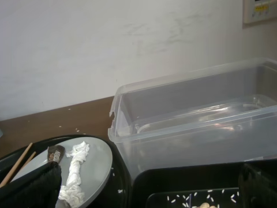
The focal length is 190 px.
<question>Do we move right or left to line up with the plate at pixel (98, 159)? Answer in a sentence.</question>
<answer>Compared with the jaws, the plate at pixel (98, 159) is off to the left.</answer>
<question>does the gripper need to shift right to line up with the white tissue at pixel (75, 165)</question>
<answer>no</answer>
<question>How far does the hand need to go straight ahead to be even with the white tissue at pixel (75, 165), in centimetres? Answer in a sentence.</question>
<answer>The approach depth from the fingertips to the white tissue at pixel (75, 165) is about 19.9 cm.</answer>
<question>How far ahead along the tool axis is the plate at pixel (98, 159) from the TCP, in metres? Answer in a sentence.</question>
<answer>Along where the gripper points, the separation between its tips and the plate at pixel (98, 159) is 0.217 m.</answer>
